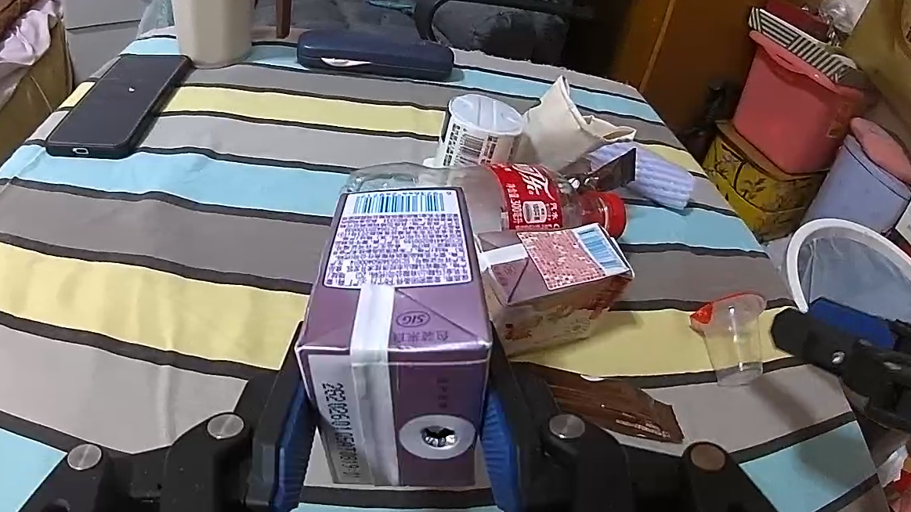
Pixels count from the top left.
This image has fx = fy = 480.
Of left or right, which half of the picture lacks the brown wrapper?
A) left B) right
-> A)
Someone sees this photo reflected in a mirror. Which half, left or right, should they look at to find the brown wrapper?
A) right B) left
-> B)
